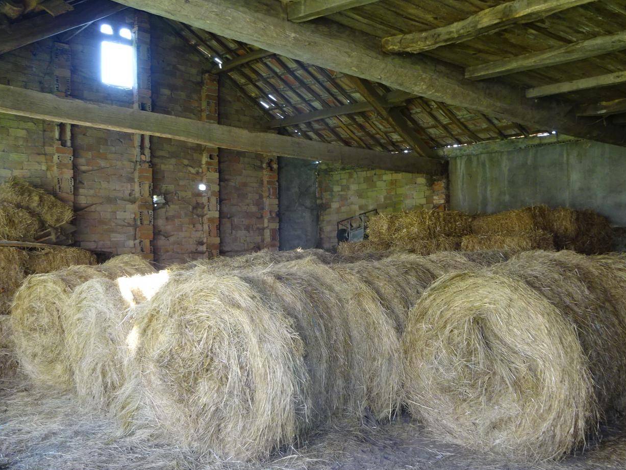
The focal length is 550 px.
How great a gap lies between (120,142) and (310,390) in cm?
748

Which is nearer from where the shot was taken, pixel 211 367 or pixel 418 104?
pixel 211 367

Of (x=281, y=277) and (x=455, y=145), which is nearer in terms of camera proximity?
(x=281, y=277)

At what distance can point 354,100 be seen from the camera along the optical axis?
9.91 metres

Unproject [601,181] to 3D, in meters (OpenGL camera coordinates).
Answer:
(4.63, 0.86, -8.66)

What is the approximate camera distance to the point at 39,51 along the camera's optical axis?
8.92 metres

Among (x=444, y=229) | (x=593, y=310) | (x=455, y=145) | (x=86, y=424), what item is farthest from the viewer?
(x=455, y=145)

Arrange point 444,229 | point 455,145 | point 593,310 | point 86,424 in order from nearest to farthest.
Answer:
point 593,310, point 86,424, point 444,229, point 455,145

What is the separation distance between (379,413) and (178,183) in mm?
7503

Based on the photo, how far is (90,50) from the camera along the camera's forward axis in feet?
31.2

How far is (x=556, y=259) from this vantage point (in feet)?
13.3

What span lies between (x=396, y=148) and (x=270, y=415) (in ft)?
26.9

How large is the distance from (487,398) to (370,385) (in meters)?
0.90

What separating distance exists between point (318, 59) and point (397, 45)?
2.43 ft

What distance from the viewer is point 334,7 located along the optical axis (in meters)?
3.73

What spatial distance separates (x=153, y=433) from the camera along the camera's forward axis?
3.91 metres

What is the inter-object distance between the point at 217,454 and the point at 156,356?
2.60 ft

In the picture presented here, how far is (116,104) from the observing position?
32.7 ft

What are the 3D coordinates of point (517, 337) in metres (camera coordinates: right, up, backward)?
(1.28, -0.64, -3.40)

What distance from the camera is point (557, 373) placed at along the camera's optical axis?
3.19 m

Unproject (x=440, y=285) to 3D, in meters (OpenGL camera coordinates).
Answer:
(0.91, -0.36, -3.87)

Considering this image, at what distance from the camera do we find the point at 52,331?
5.39 metres
